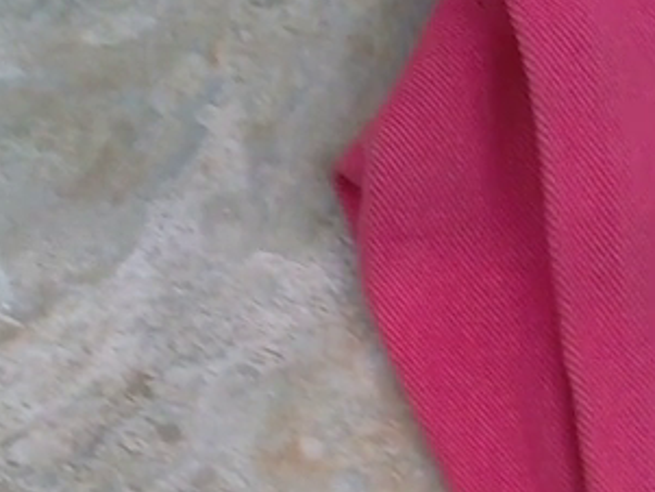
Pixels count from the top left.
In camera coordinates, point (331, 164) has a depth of 21 cm.
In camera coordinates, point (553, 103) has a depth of 20 cm.
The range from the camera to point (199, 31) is 21 cm.
